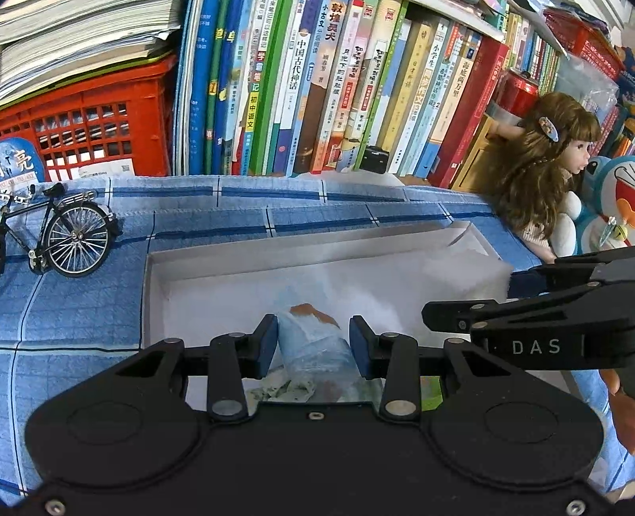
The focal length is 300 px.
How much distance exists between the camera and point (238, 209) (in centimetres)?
27.1

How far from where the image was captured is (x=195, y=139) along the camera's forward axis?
0.832 feet

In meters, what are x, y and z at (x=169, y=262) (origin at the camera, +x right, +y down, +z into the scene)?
(-0.099, 0.008, 0.185)

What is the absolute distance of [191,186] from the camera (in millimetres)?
256

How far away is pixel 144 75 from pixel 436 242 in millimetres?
297

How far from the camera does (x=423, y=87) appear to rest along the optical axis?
1.015 feet

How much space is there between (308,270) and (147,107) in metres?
0.189

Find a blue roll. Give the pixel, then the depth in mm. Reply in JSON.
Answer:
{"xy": [311, 341], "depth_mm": 133}

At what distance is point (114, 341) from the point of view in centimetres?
15.7

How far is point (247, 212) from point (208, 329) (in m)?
0.126

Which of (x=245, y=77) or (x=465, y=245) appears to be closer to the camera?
(x=245, y=77)

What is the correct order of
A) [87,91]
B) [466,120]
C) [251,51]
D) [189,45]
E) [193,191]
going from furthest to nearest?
[466,120] > [193,191] > [251,51] > [189,45] > [87,91]

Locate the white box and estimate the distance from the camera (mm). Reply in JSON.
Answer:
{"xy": [158, 278], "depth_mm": 183}

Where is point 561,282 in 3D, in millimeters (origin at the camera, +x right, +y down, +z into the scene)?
(165, 22, 146)

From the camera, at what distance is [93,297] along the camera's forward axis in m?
0.174

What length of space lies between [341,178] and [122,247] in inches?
10.29

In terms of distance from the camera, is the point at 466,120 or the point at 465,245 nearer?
the point at 465,245

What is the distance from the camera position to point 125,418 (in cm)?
4.7

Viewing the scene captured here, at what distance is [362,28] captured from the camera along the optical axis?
0.765 feet
